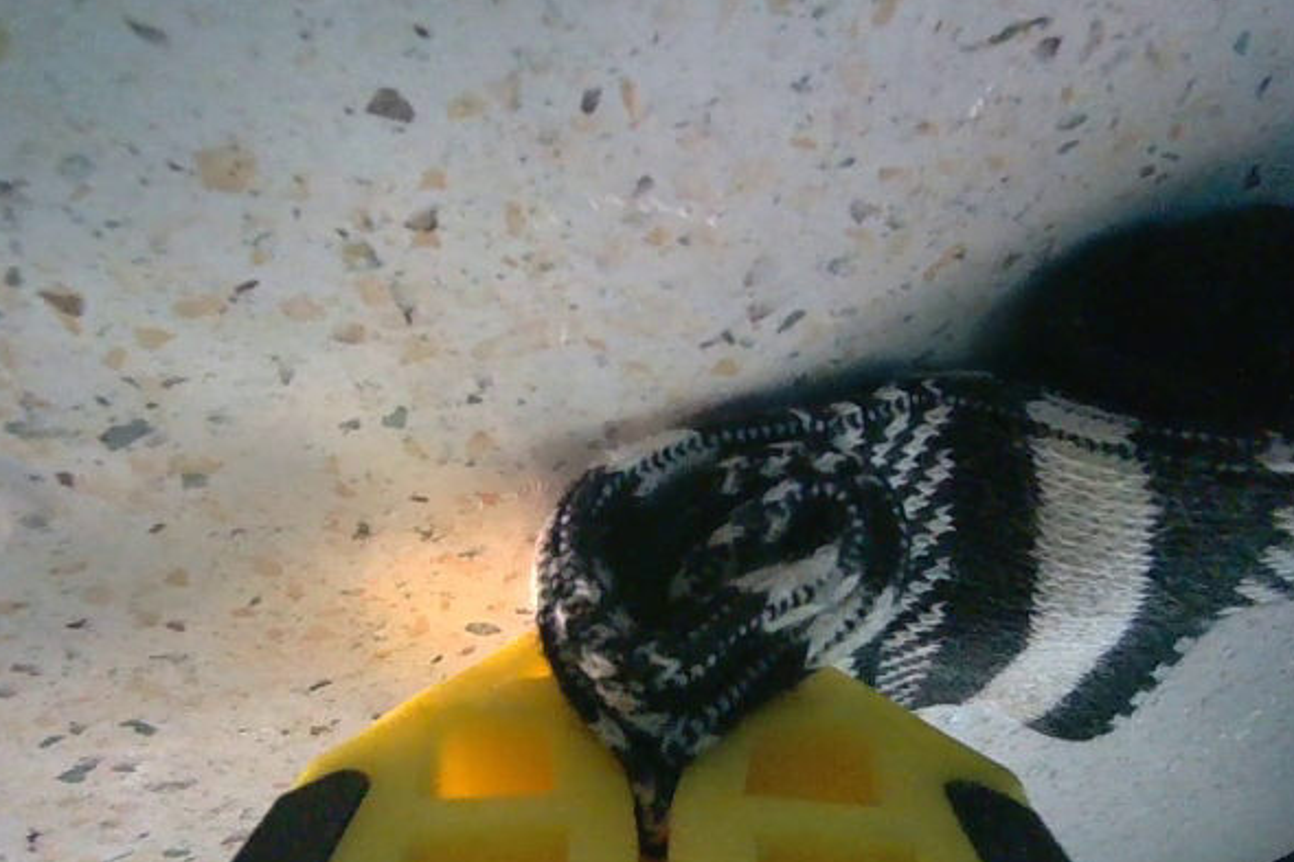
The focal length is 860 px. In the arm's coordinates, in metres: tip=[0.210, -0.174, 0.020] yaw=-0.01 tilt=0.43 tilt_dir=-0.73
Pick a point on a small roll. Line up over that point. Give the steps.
Small roll: at (707, 577)
Spot straight below the gripper: (616, 581)
Gap right in the image ≈ 0.005 m
Gap up in the image ≈ 0.020 m
Image right, in the arm's axes = (cos(yaw), sin(yaw)) = (cos(-0.01), sin(-0.01)) = (1.000, -0.010)
Image up, in the arm's axes = (-sin(yaw), cos(yaw)) = (0.010, 1.000)
Move = gap right × image right + gap up × image up = 0.005 × (1.000, -0.010) + 0.020 × (0.010, 1.000) = (0.005, 0.020) m
Goal = tip + move = (0.210, -0.174) + (0.005, 0.020) = (0.215, -0.154) m
Distance to move = √(0.005² + 0.020²) = 0.021 m
Lined up already (within 0.02 m)? 0.021 ≥ 0.02, so no
